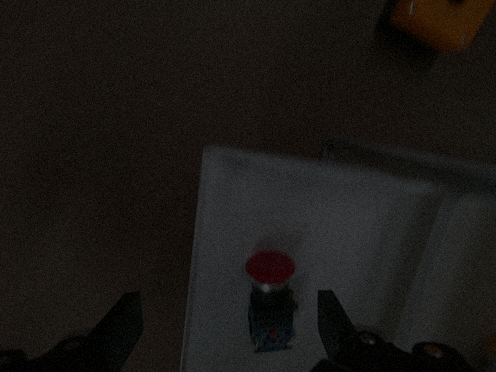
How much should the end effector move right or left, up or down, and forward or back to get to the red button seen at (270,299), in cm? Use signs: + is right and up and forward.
[2.8, -3.4, 6.3]

